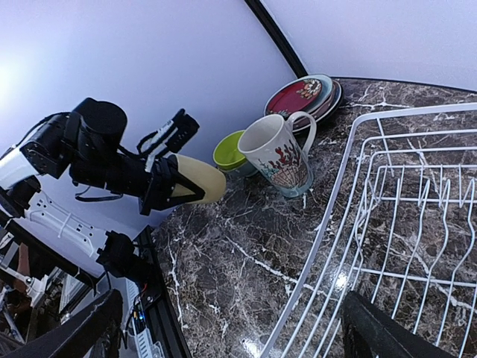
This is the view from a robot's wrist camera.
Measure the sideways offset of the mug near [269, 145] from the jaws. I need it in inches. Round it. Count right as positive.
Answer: 2
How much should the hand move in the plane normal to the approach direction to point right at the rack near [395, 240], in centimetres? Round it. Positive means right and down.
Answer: 22, 11
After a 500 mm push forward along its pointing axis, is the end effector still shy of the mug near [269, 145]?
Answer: no
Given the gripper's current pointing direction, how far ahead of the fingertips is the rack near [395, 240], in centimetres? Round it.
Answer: 17
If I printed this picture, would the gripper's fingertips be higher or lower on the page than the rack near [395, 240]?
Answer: lower
